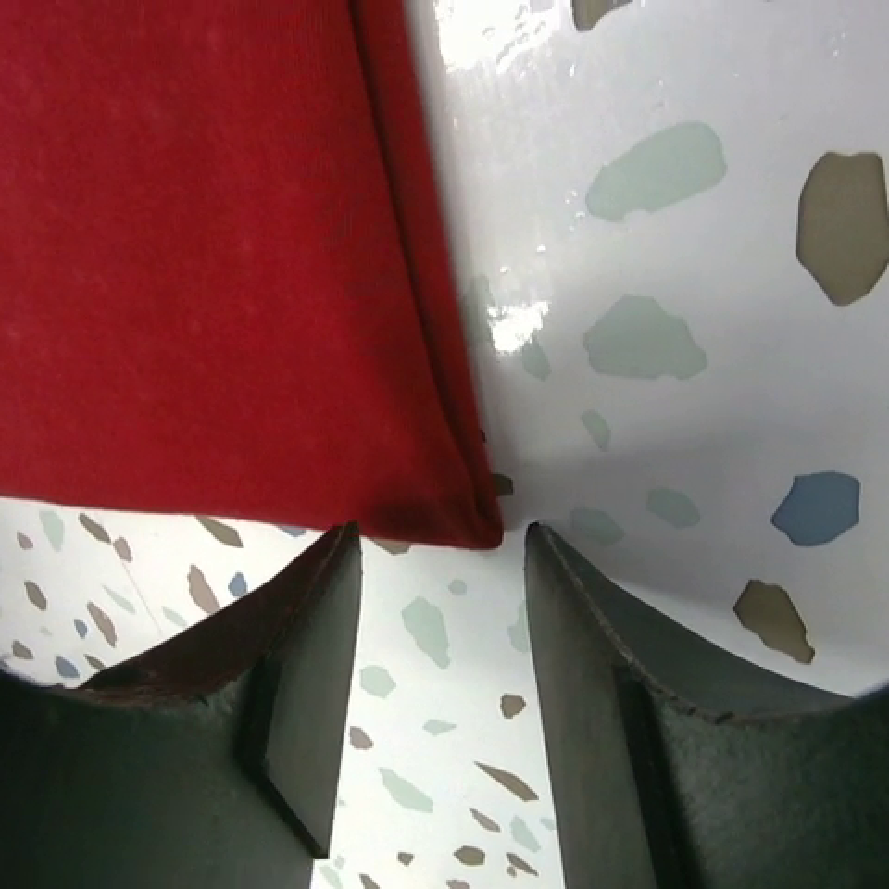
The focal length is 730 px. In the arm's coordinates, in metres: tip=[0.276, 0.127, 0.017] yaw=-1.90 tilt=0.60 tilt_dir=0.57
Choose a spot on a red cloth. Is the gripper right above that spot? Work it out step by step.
Red cloth: pixel (147, 269)
Spot straight below the gripper: (453, 529)
Error right in the image ≈ -0.075 m
Error up in the image ≈ 0.046 m
Image right, in the arm's axes = (cos(yaw), sin(yaw)) = (cos(-1.90), sin(-1.90)) = (-0.323, -0.946)
Image up, in the arm's axes = (-sin(yaw), cos(yaw)) = (0.946, -0.323)
Move = error right × image right + error up × image up = -0.075 × (-0.323, -0.946) + 0.046 × (0.946, -0.323) = (0.068, 0.056) m
Target = tip + move = (0.276, 0.127) + (0.068, 0.056) = (0.344, 0.183) m
Distance to move = √(0.068² + 0.056²) = 0.088 m
Lined up (within 0.02 m)? 0.088 ≥ 0.02, so no
